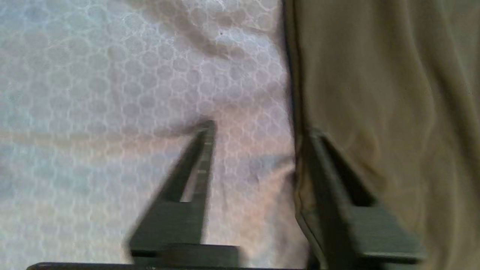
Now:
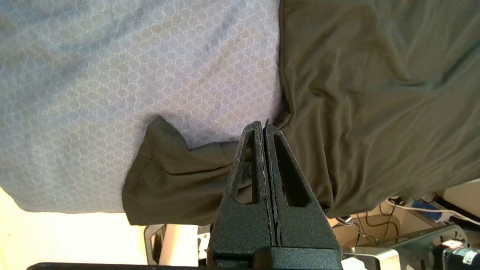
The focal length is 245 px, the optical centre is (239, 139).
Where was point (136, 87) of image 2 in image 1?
out of view
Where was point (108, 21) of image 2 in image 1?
out of view
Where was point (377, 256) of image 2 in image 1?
out of view
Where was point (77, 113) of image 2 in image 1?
out of view
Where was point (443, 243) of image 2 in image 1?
out of view
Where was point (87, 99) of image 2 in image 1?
out of view
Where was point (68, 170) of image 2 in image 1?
out of view
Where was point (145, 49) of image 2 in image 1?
out of view
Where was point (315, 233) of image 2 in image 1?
on the gripper
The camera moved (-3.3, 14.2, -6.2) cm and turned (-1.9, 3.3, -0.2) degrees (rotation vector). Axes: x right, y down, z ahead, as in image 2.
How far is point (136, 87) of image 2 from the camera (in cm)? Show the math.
Match in image 1: out of view, so can't triangulate
Depth by eye ≈ 18.4 cm
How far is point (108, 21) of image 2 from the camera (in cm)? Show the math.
Match in image 1: out of view, so can't triangulate
Depth by eye ≈ 16.3 cm
